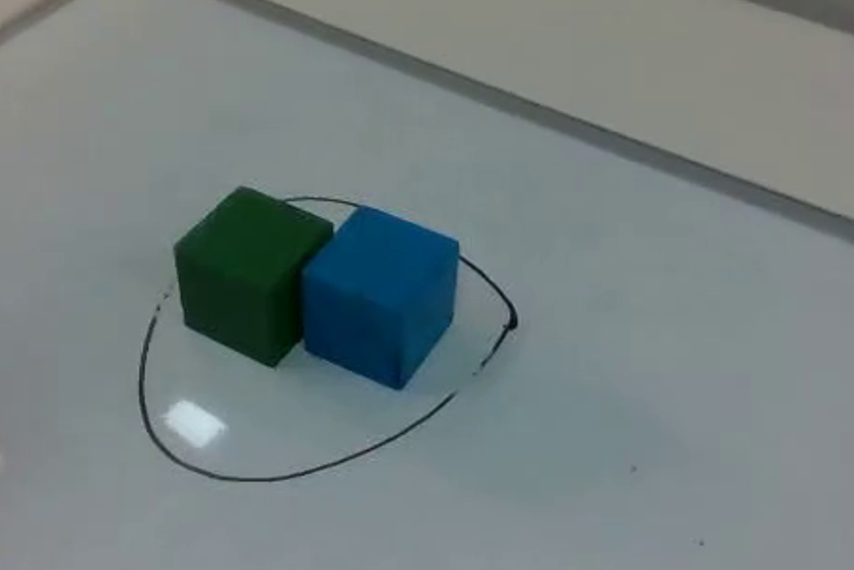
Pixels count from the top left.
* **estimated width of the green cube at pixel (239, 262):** 6cm
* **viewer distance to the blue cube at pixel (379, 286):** 46cm
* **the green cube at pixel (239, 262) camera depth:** 47cm
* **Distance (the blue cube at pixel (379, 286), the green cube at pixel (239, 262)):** 6cm
